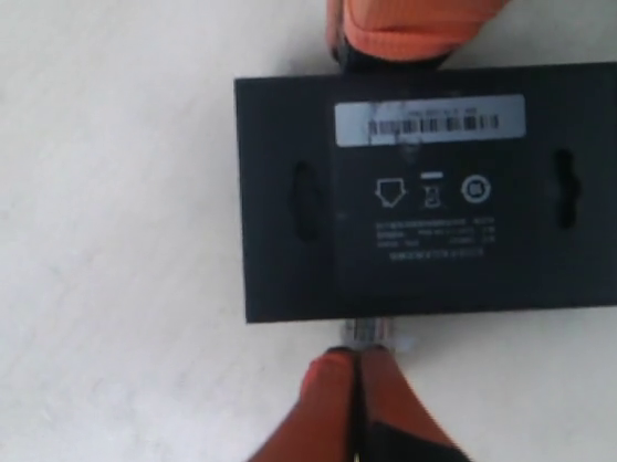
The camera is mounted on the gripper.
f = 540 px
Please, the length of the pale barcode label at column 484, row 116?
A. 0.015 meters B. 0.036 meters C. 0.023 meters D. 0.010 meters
B. 0.036 meters
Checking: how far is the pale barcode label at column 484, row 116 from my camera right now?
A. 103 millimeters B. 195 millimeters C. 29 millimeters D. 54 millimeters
A. 103 millimeters
